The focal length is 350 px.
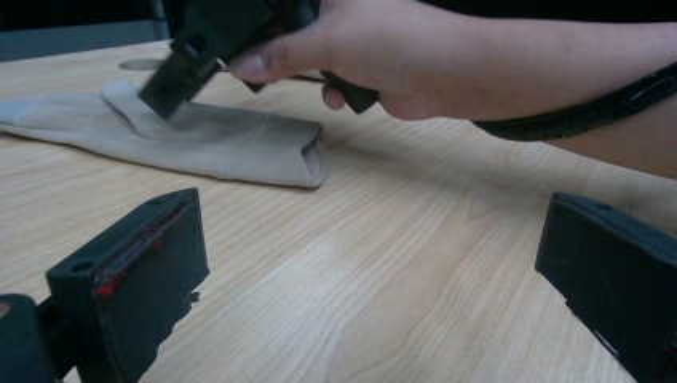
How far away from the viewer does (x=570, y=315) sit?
0.513 ft

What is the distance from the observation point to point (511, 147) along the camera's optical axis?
0.29 metres

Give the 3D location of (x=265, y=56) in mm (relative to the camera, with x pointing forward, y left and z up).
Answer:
(197, 42, 77)

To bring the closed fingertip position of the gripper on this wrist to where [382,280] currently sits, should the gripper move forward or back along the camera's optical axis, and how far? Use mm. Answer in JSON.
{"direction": "forward", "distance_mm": 52}

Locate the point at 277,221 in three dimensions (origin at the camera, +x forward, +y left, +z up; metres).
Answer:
(0.195, 0.035, -0.016)

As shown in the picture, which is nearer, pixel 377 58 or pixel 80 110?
pixel 377 58

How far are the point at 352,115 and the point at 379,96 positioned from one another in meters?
0.09

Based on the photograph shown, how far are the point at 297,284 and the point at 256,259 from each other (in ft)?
0.09

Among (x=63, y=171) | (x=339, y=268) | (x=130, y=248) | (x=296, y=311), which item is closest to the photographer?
(x=130, y=248)

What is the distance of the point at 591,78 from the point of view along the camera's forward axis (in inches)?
6.51

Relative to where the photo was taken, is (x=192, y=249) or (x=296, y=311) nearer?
(x=192, y=249)

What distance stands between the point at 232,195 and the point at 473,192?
156 millimetres

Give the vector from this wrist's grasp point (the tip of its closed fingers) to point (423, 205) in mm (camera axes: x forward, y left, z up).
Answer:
(103, -44, -1)

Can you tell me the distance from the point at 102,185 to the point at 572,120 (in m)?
0.27

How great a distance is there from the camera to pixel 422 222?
0.663 feet

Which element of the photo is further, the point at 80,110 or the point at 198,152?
the point at 80,110

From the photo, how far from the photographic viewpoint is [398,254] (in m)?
0.18

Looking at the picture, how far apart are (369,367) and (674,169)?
0.614 ft

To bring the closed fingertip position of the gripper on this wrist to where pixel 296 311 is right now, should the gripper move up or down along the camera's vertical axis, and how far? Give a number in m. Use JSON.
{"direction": "down", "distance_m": 0.044}

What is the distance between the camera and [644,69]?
15.9 centimetres

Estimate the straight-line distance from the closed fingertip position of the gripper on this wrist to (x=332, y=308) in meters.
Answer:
0.06

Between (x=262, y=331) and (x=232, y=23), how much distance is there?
15.1 centimetres

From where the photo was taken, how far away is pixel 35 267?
0.16 meters

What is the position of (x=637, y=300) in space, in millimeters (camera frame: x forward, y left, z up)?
(65, -57, -21)

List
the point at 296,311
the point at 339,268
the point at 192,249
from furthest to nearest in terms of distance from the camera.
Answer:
the point at 339,268 > the point at 296,311 > the point at 192,249

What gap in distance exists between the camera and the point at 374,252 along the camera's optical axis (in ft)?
0.59

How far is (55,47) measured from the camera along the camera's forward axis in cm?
96.3
